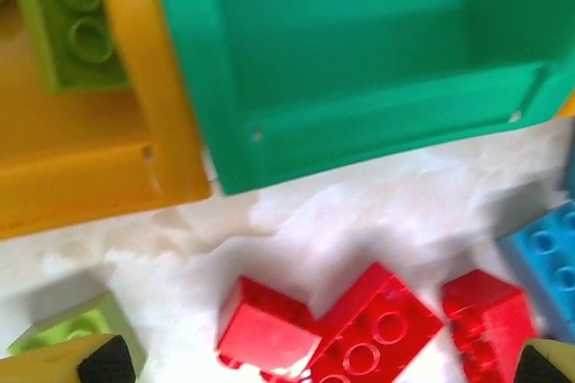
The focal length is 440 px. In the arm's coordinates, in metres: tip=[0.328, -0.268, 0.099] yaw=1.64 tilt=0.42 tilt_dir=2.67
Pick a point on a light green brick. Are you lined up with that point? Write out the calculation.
Light green brick: pixel (73, 15)
Where the gripper would land: (273, 263)
Offset right in the image ≈ -0.063 m
Offset up in the image ≈ 0.085 m
Image right, in the arm's axes = (cos(yaw), sin(yaw)) = (cos(1.64), sin(1.64)) = (-0.069, 0.998)
Image up, in the arm's axes = (-sin(yaw), cos(yaw)) = (-0.998, -0.069)
Move = offset right · image right + offset up · image up = -0.063 · (-0.069, 0.998) + 0.085 · (-0.998, -0.069) = (-0.080, -0.069) m
Goal = tip + move = (0.328, -0.268) + (-0.080, -0.069) = (0.248, -0.337) m
Length of the move = √((-0.080)² + (-0.069)²) = 0.106 m
Lined up (within 0.02 m)? 0.106 ≥ 0.02, so no
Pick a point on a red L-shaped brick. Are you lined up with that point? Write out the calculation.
Red L-shaped brick: pixel (348, 357)
Where the gripper would land: (273, 263)
Offset right in the image ≈ 0.026 m
Offset up in the image ≈ -0.033 m
Image right, in the arm's axes = (cos(yaw), sin(yaw)) = (cos(1.64), sin(1.64)) = (-0.069, 0.998)
Image up, in the arm's axes = (-sin(yaw), cos(yaw)) = (-0.998, -0.069)
Move = offset right · image right + offset up · image up = 0.026 · (-0.069, 0.998) + (-0.033) · (-0.998, -0.069) = (0.031, 0.028) m
Goal = tip + move = (0.328, -0.268) + (0.031, 0.028) = (0.359, -0.240) m
Length of the move = √(0.031² + 0.028²) = 0.042 m
Lined up (within 0.02 m)? 0.042 ≥ 0.02, so no
